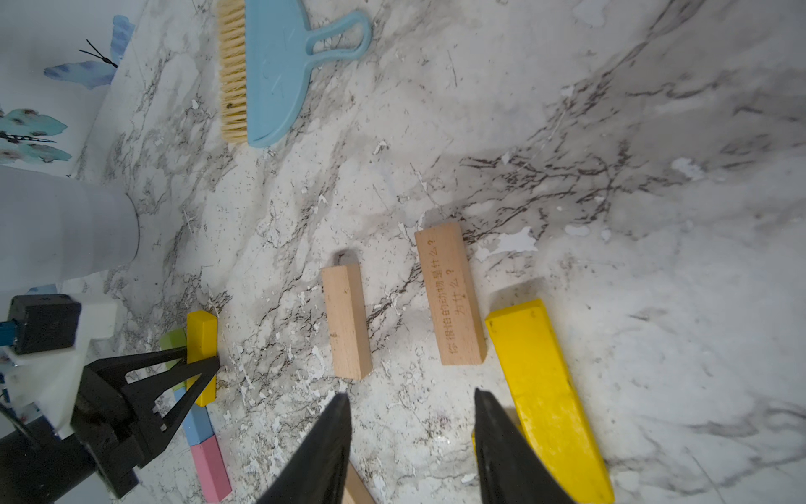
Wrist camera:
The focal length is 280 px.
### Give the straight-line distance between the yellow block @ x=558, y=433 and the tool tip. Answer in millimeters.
Distance is 94 mm.

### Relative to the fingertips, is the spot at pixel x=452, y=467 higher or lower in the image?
In the image, the spot at pixel x=452, y=467 appears lower than the fingertips.

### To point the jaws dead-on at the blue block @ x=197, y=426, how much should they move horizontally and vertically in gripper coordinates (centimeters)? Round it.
You'd move 23 cm left and 21 cm down.

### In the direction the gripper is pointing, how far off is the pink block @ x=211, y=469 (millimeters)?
Around 109 mm forward.

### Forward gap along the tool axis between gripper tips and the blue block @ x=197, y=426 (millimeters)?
132 mm along the approach axis.

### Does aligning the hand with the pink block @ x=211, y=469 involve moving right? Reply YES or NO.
NO

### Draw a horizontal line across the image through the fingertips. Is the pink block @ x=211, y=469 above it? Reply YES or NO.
NO.

